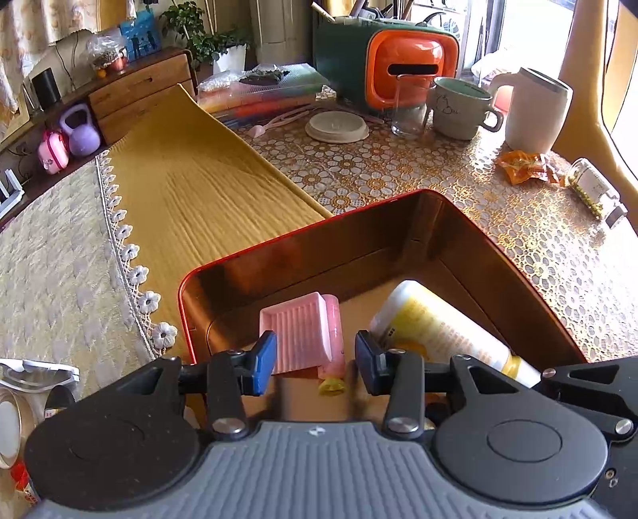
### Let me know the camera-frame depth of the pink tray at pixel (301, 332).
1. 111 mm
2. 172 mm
2

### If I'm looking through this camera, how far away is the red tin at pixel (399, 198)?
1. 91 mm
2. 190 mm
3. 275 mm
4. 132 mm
2

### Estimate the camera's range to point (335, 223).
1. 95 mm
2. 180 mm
2

